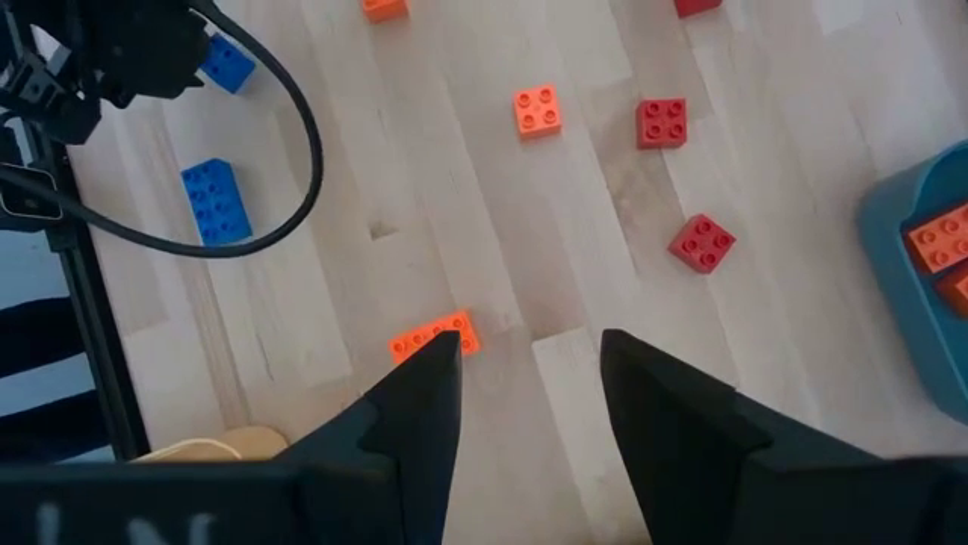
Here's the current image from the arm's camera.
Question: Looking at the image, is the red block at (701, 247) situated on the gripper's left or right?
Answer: right

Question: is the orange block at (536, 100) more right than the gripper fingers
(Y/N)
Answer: Y

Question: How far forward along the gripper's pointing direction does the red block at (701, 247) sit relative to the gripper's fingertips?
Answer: approx. 24.2 centimeters

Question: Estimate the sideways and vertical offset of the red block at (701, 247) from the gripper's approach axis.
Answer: 14.8 centimeters to the right; 5.4 centimeters down

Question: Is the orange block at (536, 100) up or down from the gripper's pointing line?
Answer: up

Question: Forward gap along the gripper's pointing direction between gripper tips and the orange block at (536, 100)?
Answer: approx. 28.9 centimeters

